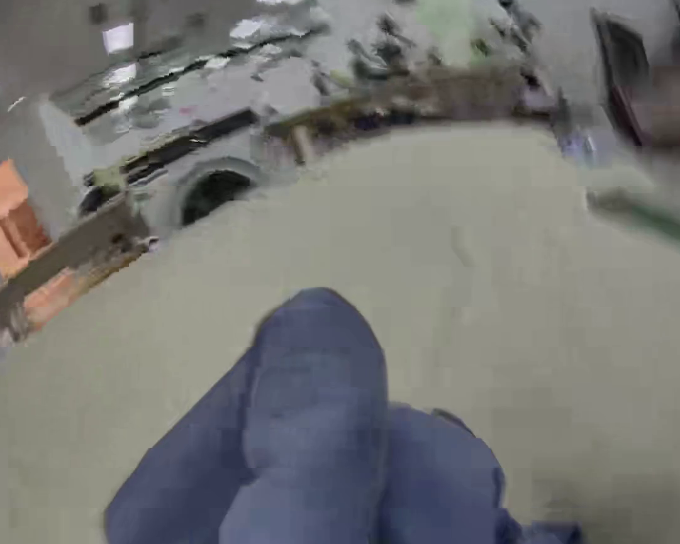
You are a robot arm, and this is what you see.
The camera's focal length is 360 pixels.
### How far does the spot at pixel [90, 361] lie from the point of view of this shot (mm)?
~423 millimeters

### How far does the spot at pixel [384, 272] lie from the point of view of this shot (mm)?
~372 millimeters

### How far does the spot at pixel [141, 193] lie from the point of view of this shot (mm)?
~1218 millimeters

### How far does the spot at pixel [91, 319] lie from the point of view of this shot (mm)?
~595 millimeters

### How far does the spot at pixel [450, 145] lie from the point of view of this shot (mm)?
~813 millimeters

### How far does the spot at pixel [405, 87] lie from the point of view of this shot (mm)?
~1655 millimeters

